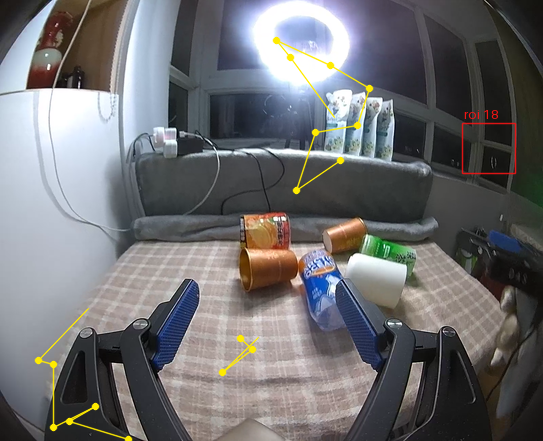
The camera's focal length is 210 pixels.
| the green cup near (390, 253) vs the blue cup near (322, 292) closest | blue cup |
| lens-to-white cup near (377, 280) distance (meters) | 0.263 |
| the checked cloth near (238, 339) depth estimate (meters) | 0.236 |
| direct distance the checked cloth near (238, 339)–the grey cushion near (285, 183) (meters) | 0.343 |
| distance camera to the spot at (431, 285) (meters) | 0.308 |
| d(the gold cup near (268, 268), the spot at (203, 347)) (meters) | 0.147 |
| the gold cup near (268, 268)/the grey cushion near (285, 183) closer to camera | gold cup |
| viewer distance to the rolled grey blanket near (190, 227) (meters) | 0.454 |
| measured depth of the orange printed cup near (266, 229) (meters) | 0.383 |
